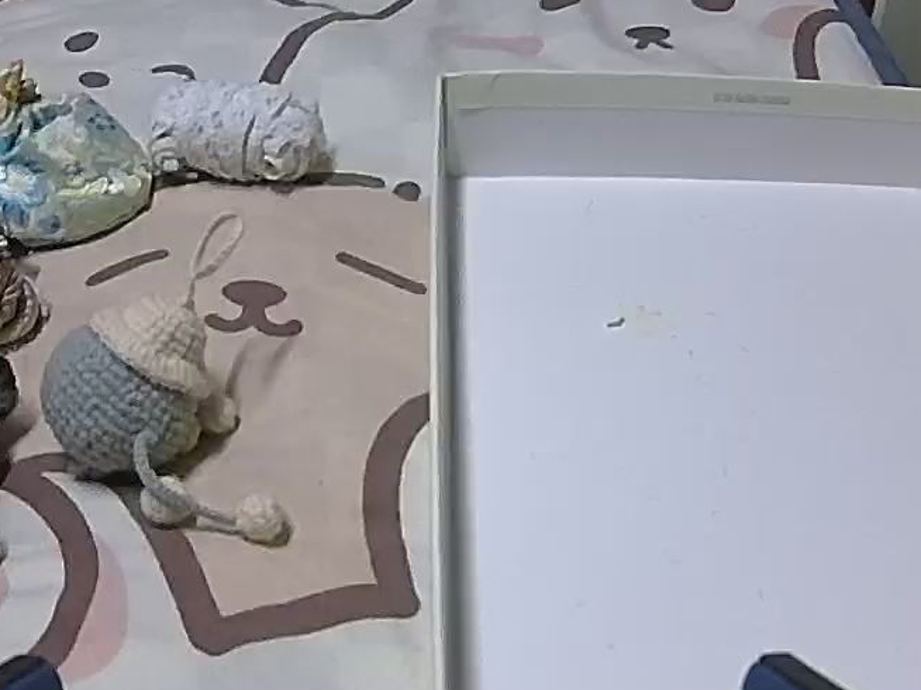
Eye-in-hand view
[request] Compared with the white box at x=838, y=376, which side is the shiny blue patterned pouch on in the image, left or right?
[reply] Left
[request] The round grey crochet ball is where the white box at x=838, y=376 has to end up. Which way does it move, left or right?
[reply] Left
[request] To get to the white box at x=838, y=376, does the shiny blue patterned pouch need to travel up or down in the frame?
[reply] Down
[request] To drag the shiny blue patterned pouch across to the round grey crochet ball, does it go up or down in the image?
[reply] Down
